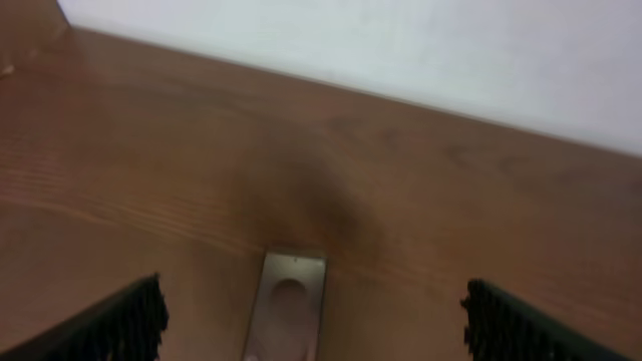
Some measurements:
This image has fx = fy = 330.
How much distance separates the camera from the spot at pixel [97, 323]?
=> I'd say 6.9cm.
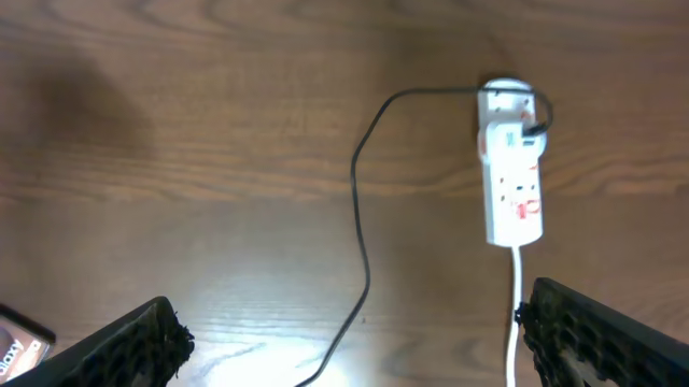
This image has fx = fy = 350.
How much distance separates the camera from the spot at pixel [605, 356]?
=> I'd say 6.4cm.
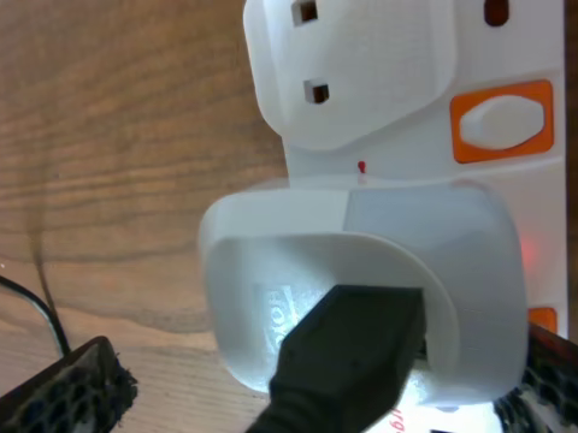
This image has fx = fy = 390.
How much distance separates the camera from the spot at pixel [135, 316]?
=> I'd say 18.7cm.
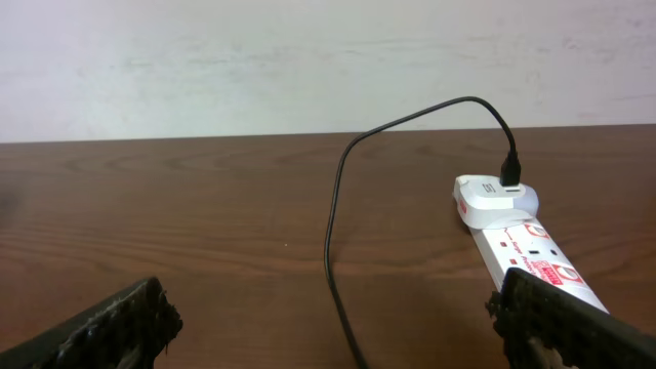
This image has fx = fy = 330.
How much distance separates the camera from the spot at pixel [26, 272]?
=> I'd say 35.3cm.
